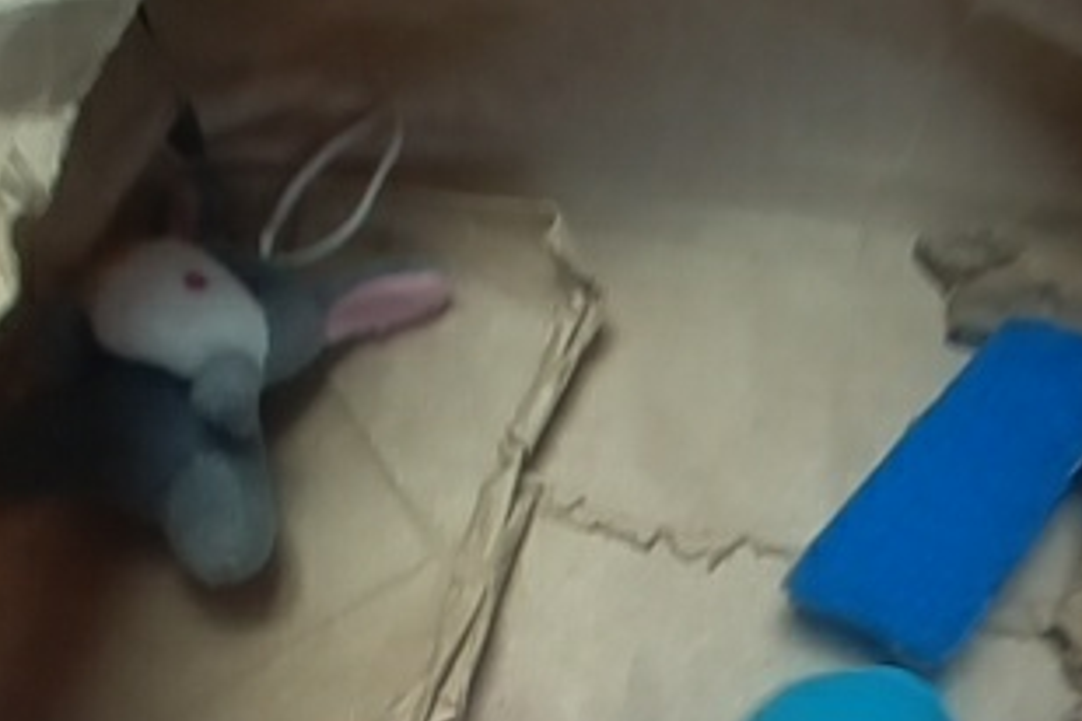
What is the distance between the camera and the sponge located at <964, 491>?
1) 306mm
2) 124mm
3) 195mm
3

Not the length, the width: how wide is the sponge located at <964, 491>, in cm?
2.7cm

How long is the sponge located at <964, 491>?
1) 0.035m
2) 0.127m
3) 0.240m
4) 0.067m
4

